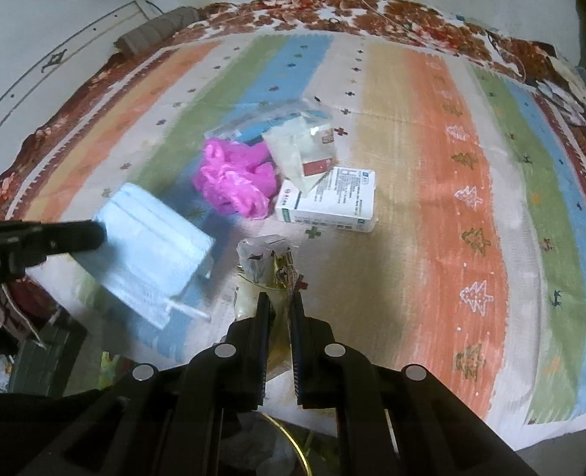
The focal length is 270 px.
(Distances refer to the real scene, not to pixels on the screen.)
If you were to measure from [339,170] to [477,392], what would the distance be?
0.927ft

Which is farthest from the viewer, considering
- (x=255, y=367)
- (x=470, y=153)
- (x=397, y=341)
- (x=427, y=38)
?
(x=427, y=38)

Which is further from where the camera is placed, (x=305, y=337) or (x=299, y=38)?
(x=299, y=38)

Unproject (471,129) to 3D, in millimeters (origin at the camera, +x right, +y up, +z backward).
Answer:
(313, 185, -353)

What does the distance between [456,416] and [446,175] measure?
1.095 ft

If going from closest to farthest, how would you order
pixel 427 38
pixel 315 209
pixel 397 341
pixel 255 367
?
pixel 255 367 < pixel 397 341 < pixel 315 209 < pixel 427 38

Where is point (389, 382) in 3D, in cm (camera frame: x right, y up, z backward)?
(3.0, -4.4, -6.8)

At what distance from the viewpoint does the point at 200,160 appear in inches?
13.96

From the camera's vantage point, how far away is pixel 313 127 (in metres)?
0.244

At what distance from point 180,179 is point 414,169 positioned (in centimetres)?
31.8

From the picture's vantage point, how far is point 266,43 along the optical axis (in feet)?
1.906

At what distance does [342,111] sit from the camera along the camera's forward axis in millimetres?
381

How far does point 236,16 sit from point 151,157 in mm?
826

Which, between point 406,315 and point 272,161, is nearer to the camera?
point 406,315

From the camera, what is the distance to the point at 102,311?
254mm

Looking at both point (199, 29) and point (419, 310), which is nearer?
point (419, 310)

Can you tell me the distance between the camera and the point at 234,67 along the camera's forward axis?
1.697ft

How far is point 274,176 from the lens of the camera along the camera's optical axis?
278mm

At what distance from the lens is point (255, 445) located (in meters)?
0.376

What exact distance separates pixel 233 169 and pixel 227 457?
49.1cm

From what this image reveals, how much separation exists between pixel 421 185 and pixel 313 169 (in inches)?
5.77

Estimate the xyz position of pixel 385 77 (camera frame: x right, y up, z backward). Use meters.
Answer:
(0.191, 0.321, -0.440)

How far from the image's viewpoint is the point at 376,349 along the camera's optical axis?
0.691 ft
